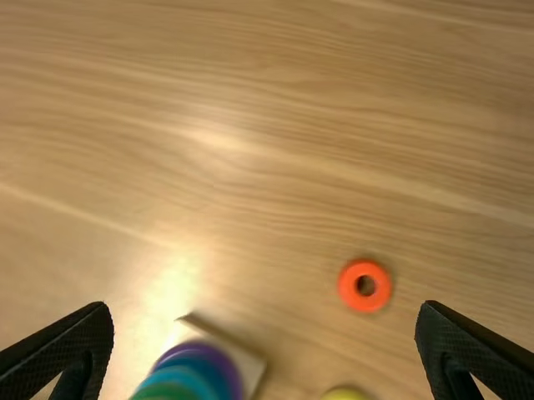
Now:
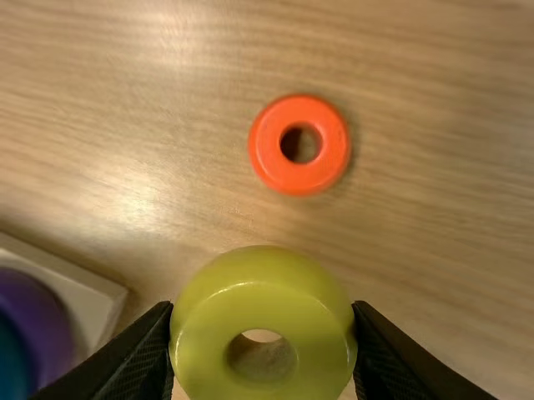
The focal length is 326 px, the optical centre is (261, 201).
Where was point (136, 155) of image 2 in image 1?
[273, 284]
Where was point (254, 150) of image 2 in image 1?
[342, 288]
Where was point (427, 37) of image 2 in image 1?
[430, 228]
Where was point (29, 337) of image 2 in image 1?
[231, 383]
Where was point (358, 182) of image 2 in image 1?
[397, 304]
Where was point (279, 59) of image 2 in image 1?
[352, 237]
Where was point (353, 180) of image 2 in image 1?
[394, 303]
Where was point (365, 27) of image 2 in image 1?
[396, 222]
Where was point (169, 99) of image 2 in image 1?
[293, 255]
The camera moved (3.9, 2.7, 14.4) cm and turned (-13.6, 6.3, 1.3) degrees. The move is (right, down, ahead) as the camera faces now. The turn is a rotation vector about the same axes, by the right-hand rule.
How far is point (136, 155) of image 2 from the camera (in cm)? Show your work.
Match in image 1: (273, 284)
Lens distortion: small
Corrected for the turn = (273, 284) rotated by (13.6, -6.3, -1.3) degrees = (238, 205)
Shift in x = 238 - 136 = 102 px
Pixels from centre = 238 - 261 = -23 px
Depth = (focal length * move right - pixels from centre * move ahead) / shift = (326 * 3.9 - (-23) * 14.4) / 102 = (1271.4 - (-331.2)) / 102 = 1602.6 / 102 = 15.7 cm
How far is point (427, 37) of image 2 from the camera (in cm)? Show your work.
Match in image 1: (430, 228)
Lens distortion: small
Corrected for the turn = (430, 228) rotated by (13.6, -6.3, -1.3) degrees = (388, 147)
Shift in y = 147 - 37 = 110 px
Pixels from centre = 147 - 201 = -54 px
Depth = (focal length * move down - pixels from centre * move ahead) / shift = (326 * 2.7 - (-54) * 14.4) / 110 = (880.2 - (-777.6)) / 110 = 1657.8 / 110 = 15.1 cm
